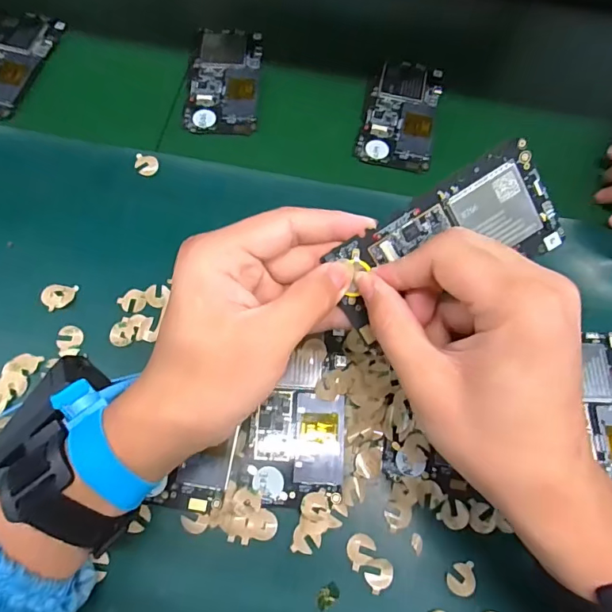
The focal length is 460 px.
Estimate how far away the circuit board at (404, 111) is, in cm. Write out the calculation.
Endpoints: (410, 62), (390, 167)
Actual size ≈ 9.7 cm
Apparent size = √((410 − 390)² + (167 − 62)²) = 107 px
Depth = focal length × actual size / apparent size = 460 × 9.7 / 107 = 41.7 cm
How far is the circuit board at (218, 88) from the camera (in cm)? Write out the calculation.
Endpoints: (224, 29), (224, 134)
Actual size ≈ 9.7 cm
Apparent size = 134 − 29 = 105 px
Depth = focal length × actual size / apparent size = 460 × 9.7 / 105 = 42.5 cm
